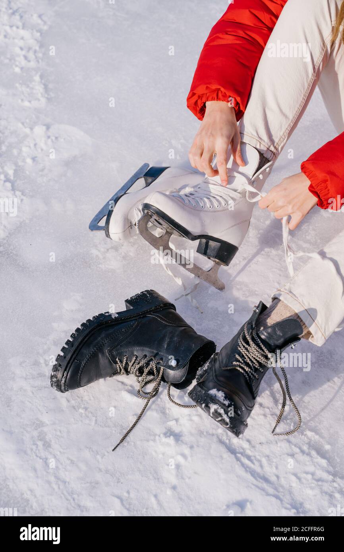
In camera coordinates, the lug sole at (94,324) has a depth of 110 centimeters.
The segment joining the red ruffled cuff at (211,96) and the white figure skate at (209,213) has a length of 19 centimeters.
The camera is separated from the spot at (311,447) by 107 centimeters.
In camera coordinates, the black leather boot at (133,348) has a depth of 110 centimeters.
